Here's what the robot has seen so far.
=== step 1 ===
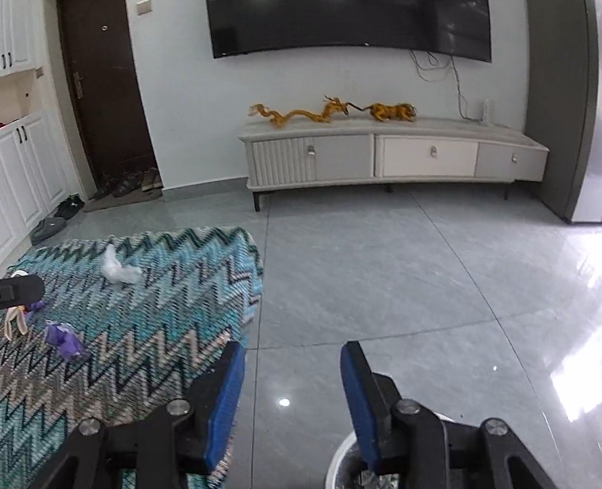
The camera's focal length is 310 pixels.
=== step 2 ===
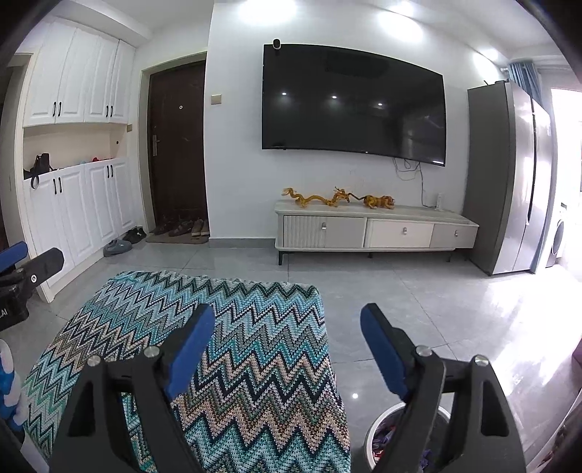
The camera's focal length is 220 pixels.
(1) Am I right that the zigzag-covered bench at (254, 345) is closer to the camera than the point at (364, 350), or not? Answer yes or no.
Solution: Yes.
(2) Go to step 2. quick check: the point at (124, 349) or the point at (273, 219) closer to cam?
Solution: The point at (124, 349).
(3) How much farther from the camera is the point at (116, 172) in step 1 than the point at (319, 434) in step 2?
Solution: 80.2 inches.
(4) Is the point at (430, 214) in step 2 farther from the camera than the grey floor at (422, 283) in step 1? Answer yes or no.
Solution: Yes.
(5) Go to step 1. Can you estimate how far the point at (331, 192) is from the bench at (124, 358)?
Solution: About 58.8 inches.
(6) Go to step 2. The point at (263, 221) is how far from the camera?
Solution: About 70.0 inches.
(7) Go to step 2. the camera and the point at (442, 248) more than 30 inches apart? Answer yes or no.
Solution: Yes.
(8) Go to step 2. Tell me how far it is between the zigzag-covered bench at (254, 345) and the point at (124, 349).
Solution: About 10.0 inches.
